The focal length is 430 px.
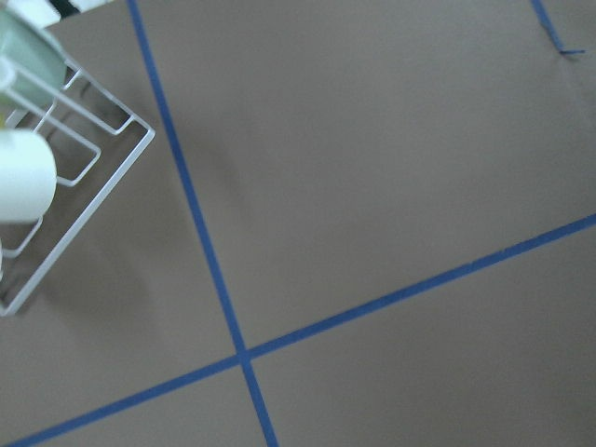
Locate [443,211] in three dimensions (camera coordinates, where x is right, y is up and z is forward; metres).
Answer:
(0.141, 0.014, 0.421)

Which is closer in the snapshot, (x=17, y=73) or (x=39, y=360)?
(x=17, y=73)

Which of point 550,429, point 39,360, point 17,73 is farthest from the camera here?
point 39,360

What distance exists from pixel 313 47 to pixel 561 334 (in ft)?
1.214

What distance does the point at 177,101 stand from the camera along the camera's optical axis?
452mm

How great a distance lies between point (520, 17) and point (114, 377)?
545 millimetres

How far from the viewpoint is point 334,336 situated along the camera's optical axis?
411 mm

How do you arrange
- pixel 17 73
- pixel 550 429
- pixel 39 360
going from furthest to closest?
pixel 39 360, pixel 550 429, pixel 17 73

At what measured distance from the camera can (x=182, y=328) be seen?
0.420 metres

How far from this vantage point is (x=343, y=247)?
0.422 meters

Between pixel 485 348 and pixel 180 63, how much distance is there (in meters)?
0.417

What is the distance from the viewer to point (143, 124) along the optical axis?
1.454ft

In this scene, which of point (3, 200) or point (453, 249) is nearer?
point (3, 200)

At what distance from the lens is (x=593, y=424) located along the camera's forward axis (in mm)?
387

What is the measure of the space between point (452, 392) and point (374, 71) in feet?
1.056

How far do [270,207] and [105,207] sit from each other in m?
0.169

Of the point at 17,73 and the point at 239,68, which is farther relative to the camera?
the point at 239,68

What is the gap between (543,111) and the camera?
429 millimetres

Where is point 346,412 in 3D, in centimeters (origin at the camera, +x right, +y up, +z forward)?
(4.5, -17.2, 40.1)

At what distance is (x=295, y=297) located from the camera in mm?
418

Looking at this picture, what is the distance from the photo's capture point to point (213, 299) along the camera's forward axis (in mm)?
422

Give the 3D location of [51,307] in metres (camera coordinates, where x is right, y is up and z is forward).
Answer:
(-0.246, -0.081, 0.430)

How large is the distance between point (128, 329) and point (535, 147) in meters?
0.436
